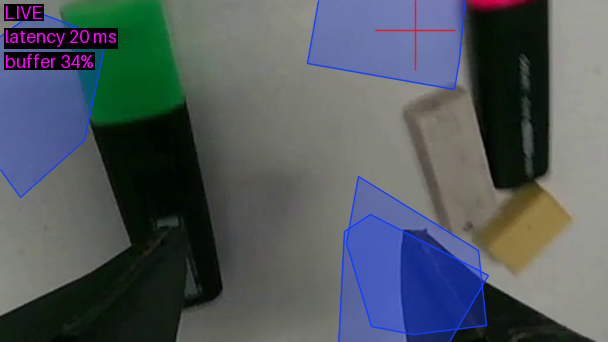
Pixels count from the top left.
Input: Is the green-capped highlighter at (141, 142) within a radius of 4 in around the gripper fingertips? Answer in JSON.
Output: {"result": true}
